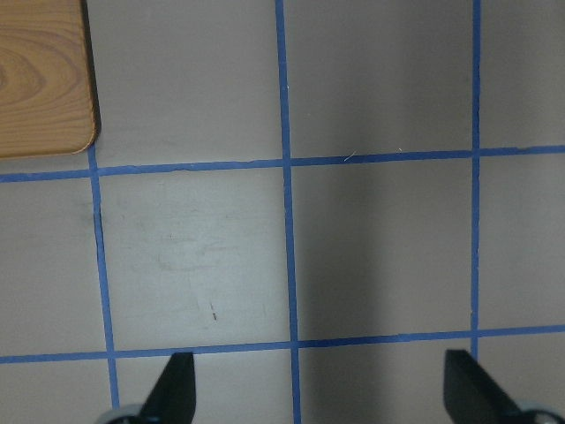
Operator: Tell me the distance from the camera to point <544, 34>.
Robot: About 505 mm
Operator: What's the distance from my viewpoint to point <329, 111>?
Robot: About 509 mm
Operator: Distance of point <478, 321> from the lens?
Robot: About 543 mm
Operator: Estimate how far point <234, 262> lies from point <507, 41> in the physical scene.
Robot: About 440 mm
Operator: Say the depth of point <507, 41>.
Robot: About 505 mm
Operator: How much distance separates the camera from point <234, 262>?
Robot: About 527 mm
